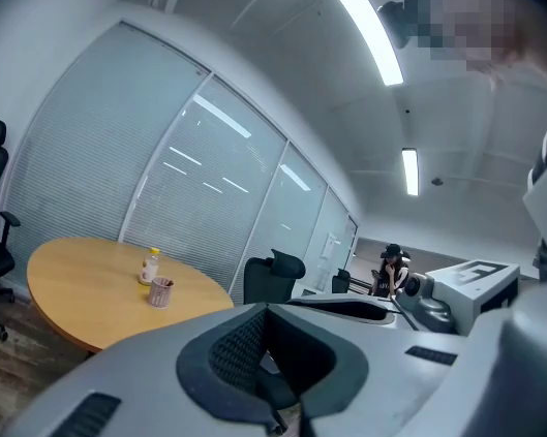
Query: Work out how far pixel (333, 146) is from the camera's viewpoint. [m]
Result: It's about 2.65 m away.
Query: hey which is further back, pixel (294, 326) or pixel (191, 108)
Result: The farther one is pixel (191, 108).
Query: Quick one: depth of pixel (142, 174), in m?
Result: That's 0.94 m.
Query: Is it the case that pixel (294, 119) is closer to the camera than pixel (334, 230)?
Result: Yes
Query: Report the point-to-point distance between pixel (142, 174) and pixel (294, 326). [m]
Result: It's about 1.37 m.
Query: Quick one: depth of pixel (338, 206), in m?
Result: Depth: 3.01 m.
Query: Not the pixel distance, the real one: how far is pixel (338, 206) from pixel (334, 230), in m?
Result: I get 0.50 m.
